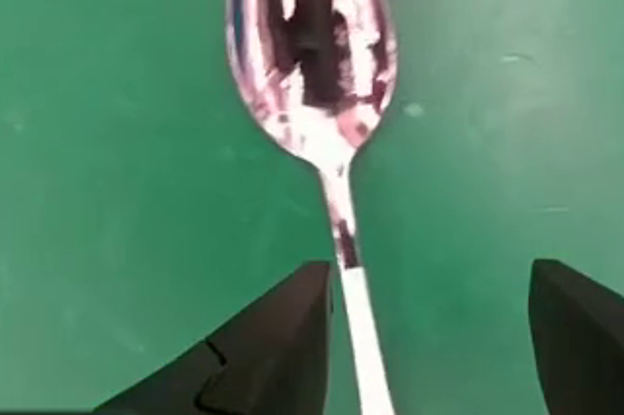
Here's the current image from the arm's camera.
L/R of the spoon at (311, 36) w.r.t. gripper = Left.
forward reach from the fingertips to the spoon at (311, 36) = 3.6 cm.
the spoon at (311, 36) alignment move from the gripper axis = Left 2.1 cm, up 3.9 cm.
